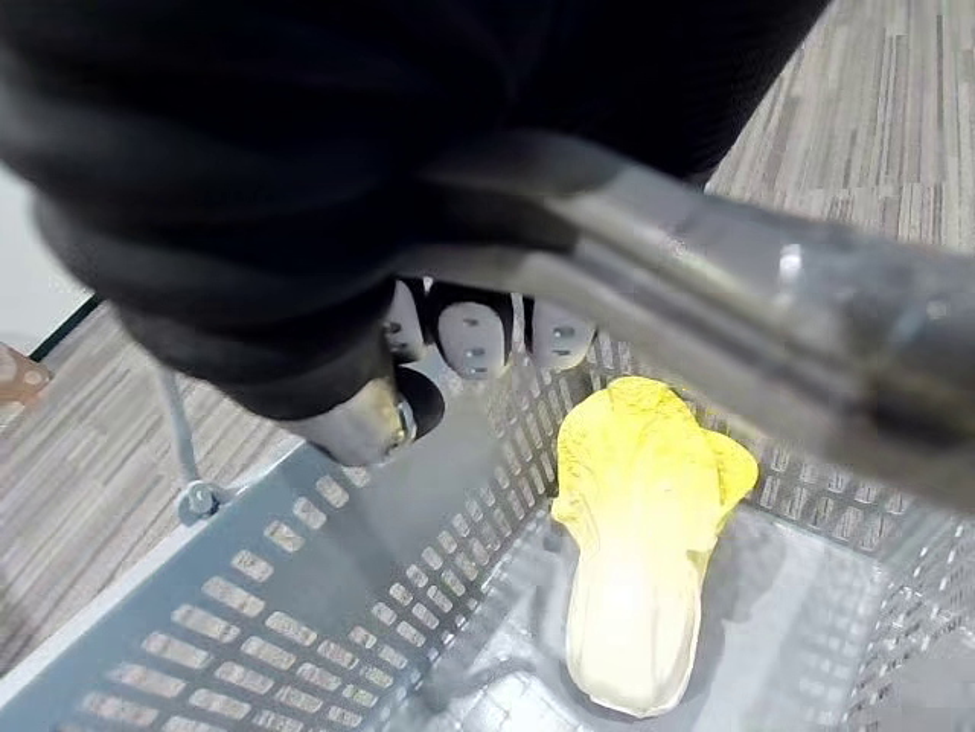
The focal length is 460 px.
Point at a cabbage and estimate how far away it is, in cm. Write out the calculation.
Location: (639, 517)
Opposite edges: (579, 687), (679, 396)
Span in the image = √((679 - 579)² + (687 - 396)²) = 308 px
Actual span ≈ 17.4 cm
Distance = focal length × actual span / span in the image = 460 × 17.4 / 308 = 26.0 cm
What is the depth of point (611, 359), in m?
0.30
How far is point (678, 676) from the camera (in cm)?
24.0
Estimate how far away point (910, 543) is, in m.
0.24
